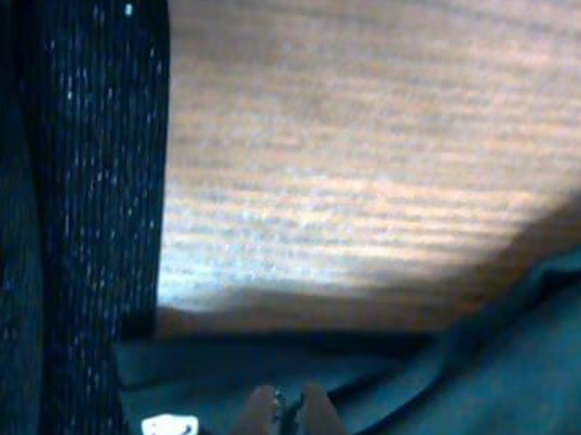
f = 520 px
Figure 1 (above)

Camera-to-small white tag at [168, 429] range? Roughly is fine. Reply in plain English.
Relative to the camera, the small white tag at [168, 429] sits at a depth of 0.18 m.
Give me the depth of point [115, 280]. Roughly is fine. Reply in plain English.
Point [115, 280] has a depth from the camera of 0.17 m.
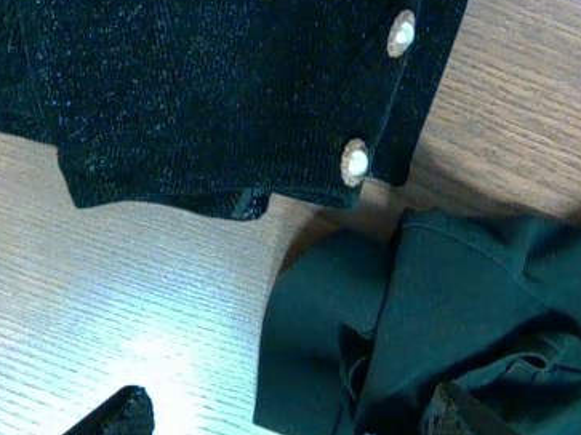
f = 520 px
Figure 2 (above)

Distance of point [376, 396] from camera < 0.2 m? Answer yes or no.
no
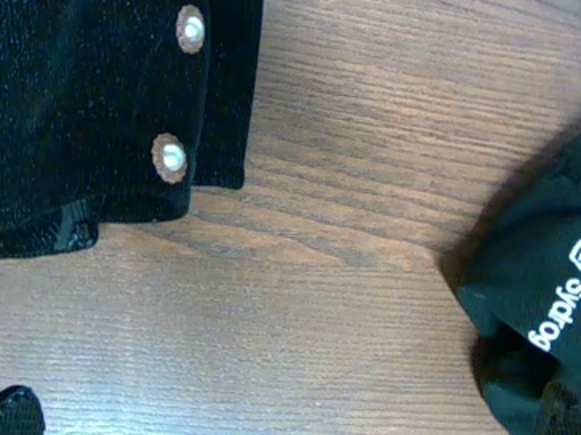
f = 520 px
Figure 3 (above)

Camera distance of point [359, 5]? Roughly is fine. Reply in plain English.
The estimated depth of point [359, 5] from the camera is 0.36 m.
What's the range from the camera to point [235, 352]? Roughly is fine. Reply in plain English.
The photo places point [235, 352] at a depth of 0.30 m.
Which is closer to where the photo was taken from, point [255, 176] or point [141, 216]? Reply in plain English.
Looking at point [255, 176] and point [141, 216], what sits nearer the lens is point [141, 216].
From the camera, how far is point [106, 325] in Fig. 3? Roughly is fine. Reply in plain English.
The camera is separated from point [106, 325] in Fig. 3 by 0.29 m.
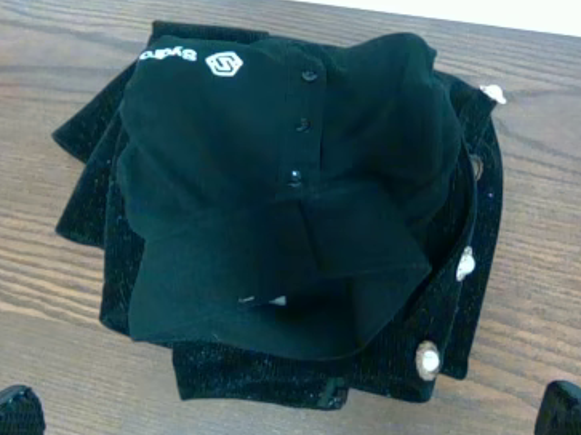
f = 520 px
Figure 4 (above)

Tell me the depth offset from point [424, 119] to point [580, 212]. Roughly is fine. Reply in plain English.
Relative to point [424, 119], point [580, 212] is further back by 0.07 m.
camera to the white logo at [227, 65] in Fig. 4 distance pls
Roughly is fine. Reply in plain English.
The photo places the white logo at [227, 65] in Fig. 4 at a depth of 0.35 m.
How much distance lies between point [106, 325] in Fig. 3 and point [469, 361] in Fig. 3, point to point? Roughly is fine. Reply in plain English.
As the crow flies, point [106, 325] in Fig. 3 to point [469, 361] in Fig. 3 is 0.22 m.
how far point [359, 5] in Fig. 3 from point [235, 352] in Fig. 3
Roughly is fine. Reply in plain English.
Taking depth into account, point [359, 5] in Fig. 3 and point [235, 352] in Fig. 3 are 0.25 m apart.
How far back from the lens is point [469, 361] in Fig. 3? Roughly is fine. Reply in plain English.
As far as I can tell, point [469, 361] in Fig. 3 is 0.33 m from the camera.
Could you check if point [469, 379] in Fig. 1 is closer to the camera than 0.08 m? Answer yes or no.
no
